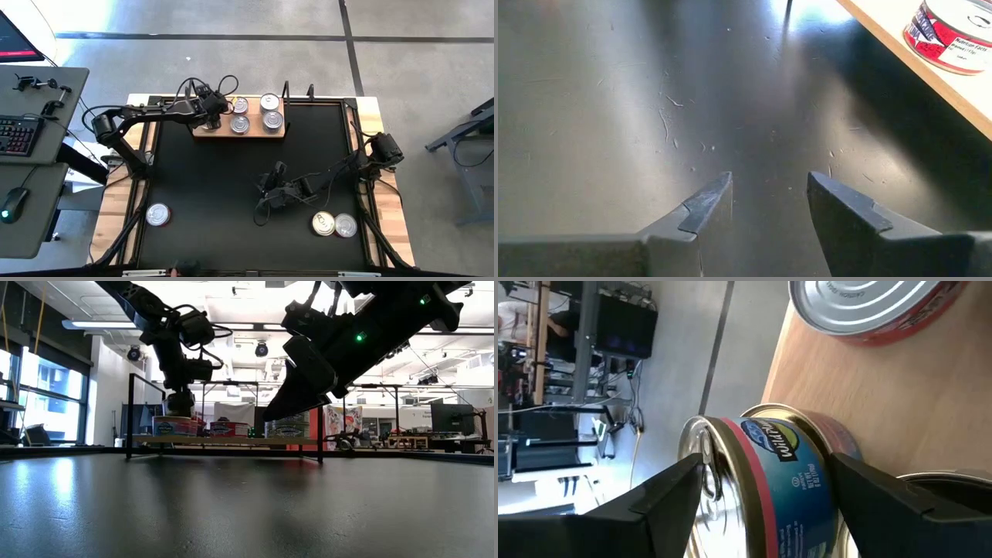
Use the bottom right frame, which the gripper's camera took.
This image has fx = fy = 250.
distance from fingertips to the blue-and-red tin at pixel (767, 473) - 17mm
